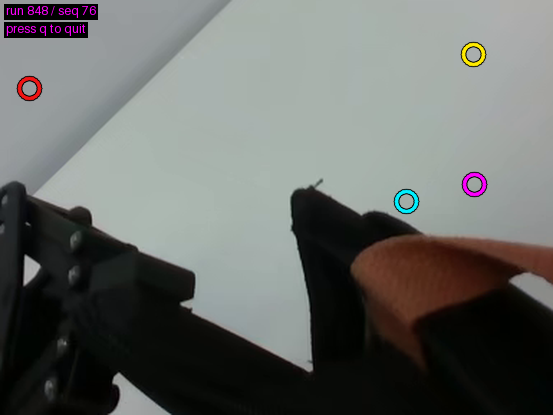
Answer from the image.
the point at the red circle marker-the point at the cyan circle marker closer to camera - The point at the cyan circle marker.
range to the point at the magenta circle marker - 48.0 centimeters.
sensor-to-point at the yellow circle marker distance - 54.1 centimeters.
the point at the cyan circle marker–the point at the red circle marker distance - 34.6 centimeters.
